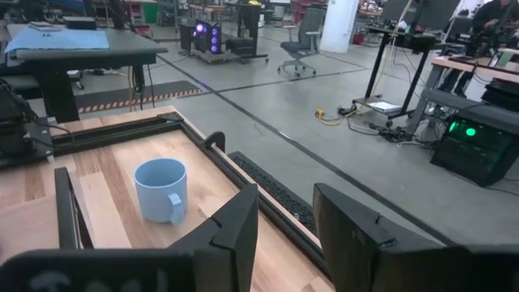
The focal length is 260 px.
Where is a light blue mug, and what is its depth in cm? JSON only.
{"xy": [160, 173], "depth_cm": 48.1}
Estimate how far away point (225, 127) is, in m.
2.633
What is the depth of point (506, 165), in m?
2.077
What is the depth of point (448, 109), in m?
2.583
